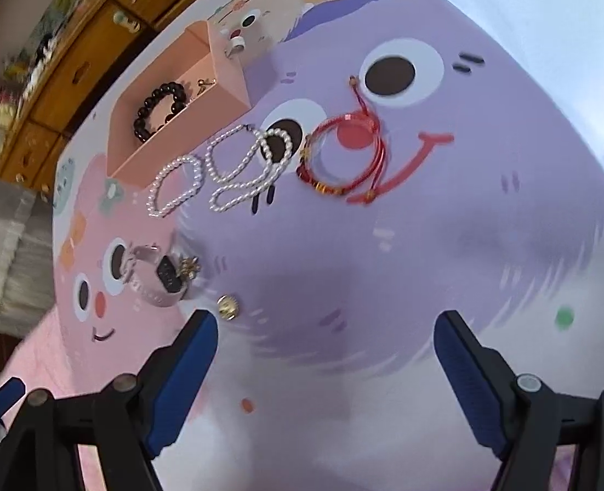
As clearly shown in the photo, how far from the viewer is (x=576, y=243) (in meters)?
0.150

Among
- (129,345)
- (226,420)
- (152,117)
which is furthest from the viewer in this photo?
(152,117)

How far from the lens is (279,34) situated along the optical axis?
29.2cm

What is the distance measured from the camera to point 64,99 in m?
0.784

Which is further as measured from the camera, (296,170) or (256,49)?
(256,49)

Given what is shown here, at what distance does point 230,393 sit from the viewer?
0.826ft

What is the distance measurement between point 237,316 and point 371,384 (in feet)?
0.379

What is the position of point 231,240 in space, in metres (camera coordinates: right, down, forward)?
(-0.059, -0.004, 0.273)

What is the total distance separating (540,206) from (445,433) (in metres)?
0.151

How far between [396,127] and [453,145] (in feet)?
0.141

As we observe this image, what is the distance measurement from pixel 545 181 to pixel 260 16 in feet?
1.091

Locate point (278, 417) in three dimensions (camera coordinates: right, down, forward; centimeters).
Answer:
(-1.9, 12.9, 22.8)

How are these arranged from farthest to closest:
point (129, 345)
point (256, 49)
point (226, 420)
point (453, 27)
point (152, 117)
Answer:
1. point (152, 117)
2. point (129, 345)
3. point (256, 49)
4. point (226, 420)
5. point (453, 27)

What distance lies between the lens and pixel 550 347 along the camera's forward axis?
150 millimetres

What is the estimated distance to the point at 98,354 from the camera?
0.364 metres

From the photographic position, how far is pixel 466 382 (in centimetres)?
8.0

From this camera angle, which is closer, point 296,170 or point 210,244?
point 296,170

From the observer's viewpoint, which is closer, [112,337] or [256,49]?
[256,49]

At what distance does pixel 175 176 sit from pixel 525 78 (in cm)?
32.8

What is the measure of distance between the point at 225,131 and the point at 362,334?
0.717 feet

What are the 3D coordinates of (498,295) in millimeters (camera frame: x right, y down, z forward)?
(114, 31, 171)

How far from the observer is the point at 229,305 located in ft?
0.852

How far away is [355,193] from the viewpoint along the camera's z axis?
0.740 ft
